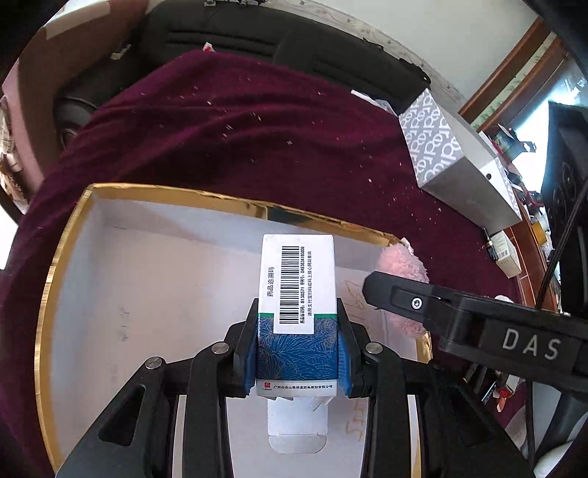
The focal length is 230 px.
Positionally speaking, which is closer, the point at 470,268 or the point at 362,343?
the point at 362,343

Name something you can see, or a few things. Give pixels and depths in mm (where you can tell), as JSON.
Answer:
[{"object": "tray", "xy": [59, 257]}, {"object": "medicine box", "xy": [297, 294], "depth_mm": 90}]

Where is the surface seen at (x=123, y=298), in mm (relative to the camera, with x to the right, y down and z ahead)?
(-101, 29, 102)

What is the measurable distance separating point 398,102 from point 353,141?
1177 millimetres

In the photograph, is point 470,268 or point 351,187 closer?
point 351,187

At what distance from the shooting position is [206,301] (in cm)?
12.4

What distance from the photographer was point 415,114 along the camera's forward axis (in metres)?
0.308

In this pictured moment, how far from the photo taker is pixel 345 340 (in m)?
0.080

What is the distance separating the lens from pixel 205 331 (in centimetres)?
11.6

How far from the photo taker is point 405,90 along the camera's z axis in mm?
973

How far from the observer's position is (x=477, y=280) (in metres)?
0.267

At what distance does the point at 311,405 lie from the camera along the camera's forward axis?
3.70 inches

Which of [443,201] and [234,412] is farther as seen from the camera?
[443,201]

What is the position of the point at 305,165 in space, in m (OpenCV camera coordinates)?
(0.011, -0.082, 0.213)

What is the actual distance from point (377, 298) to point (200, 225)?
0.108 meters

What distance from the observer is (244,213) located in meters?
0.125

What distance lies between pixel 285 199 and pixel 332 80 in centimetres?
114.5

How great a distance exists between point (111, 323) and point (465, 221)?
0.494 meters
